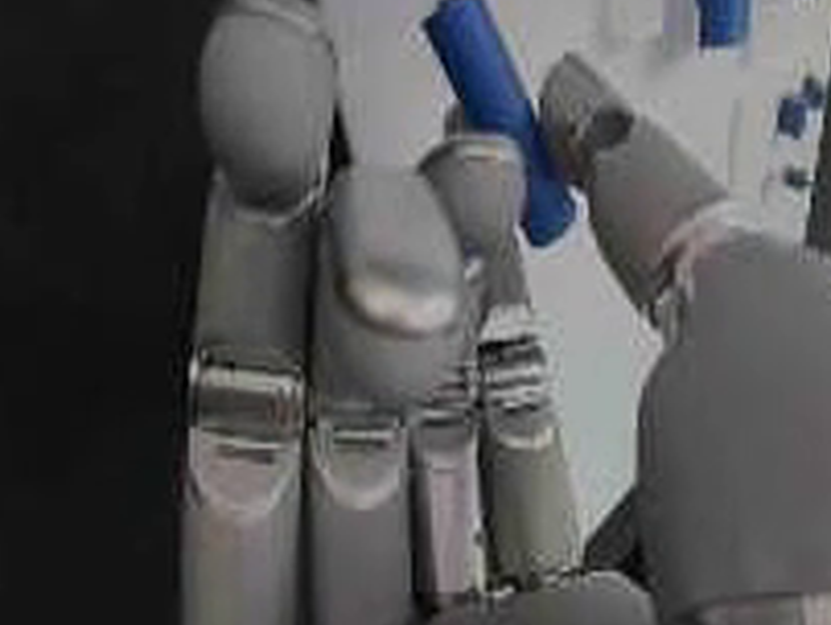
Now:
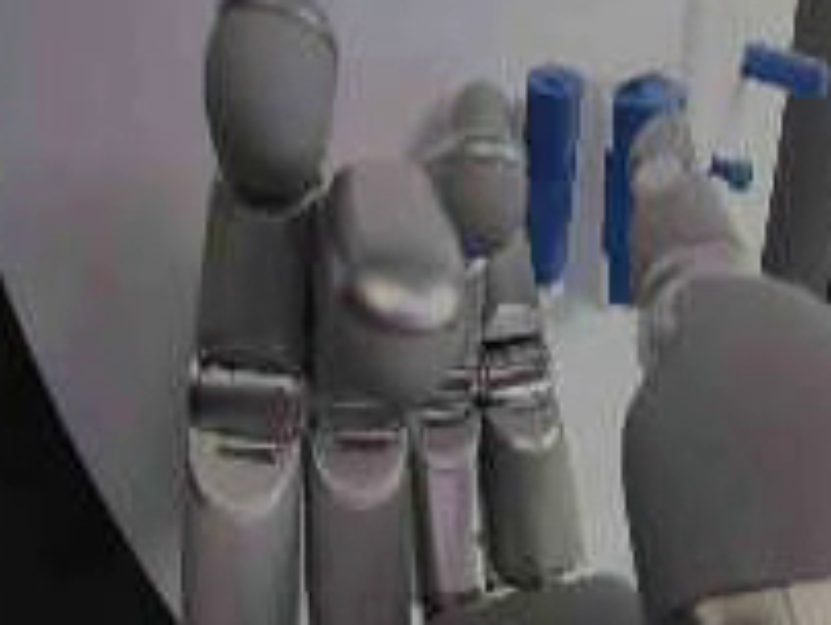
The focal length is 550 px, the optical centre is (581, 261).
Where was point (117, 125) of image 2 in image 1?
out of view
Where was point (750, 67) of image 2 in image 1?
out of view
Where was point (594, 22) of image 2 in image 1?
out of view
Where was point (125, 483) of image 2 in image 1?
[341, 106]
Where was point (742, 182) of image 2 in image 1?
out of view
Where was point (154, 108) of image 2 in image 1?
out of view
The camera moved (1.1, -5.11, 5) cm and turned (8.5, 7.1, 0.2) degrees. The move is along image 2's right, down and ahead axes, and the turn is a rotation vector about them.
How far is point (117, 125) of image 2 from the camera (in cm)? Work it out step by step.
In image 1: out of view, so can't triangulate
Estimated depth ≈ 7.5 cm
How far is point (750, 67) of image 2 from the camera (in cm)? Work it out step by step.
In image 1: out of view, so can't triangulate
Estimated depth ≈ 25.9 cm
